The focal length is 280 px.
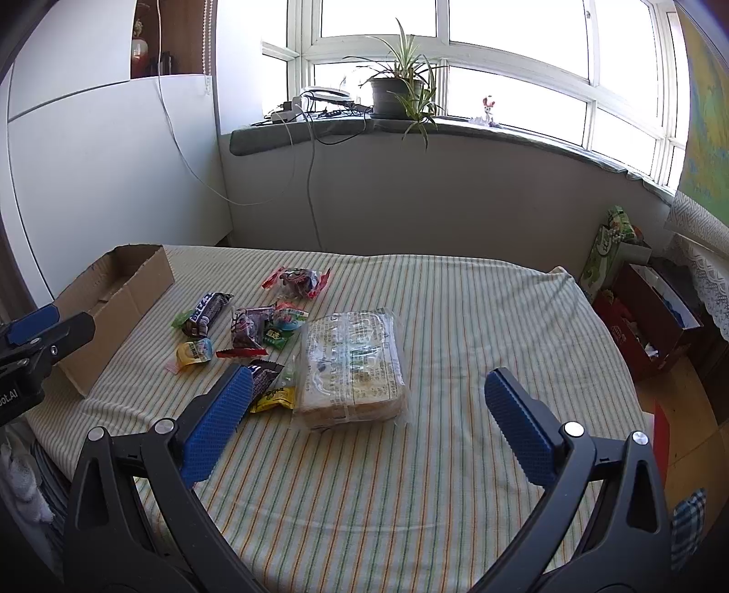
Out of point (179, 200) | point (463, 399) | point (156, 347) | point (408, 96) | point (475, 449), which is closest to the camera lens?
point (475, 449)

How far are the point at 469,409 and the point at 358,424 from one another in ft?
0.310

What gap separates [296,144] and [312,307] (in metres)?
0.525

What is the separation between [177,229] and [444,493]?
74.3 centimetres

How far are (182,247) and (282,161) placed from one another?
1.199 ft

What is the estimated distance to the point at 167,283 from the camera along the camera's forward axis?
356 millimetres

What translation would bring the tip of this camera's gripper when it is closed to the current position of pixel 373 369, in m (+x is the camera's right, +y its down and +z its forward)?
(0.005, 0.024, 0.073)

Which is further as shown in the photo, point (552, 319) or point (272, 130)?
point (272, 130)

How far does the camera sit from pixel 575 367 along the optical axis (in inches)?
9.12

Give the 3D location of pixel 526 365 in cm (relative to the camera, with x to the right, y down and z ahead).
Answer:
(16.5, 7.9, 24.5)

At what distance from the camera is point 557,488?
0.129 ft

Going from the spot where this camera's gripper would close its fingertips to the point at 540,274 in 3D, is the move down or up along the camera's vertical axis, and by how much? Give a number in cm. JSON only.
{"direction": "up", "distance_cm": 5.7}

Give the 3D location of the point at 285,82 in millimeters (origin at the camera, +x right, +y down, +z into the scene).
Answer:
(-401, -1028, 1089)

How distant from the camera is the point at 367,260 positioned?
0.410m

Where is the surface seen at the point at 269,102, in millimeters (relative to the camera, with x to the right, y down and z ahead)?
(-424, -814, 983)

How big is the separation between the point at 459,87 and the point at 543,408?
1525 mm

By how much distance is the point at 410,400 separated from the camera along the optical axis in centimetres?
22.5

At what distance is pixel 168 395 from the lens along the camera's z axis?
212 millimetres

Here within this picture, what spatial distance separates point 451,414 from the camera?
21.0 cm

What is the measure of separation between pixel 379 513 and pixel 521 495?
0.107m

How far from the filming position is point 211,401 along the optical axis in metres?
0.075

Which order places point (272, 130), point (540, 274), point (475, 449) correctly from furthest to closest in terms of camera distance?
point (272, 130) → point (540, 274) → point (475, 449)

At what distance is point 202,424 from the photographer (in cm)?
6.5

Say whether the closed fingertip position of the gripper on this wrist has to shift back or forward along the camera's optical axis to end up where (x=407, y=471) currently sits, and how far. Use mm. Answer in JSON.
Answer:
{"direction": "forward", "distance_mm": 42}

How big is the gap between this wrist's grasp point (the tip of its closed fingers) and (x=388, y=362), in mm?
80

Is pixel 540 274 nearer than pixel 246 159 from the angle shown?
Yes
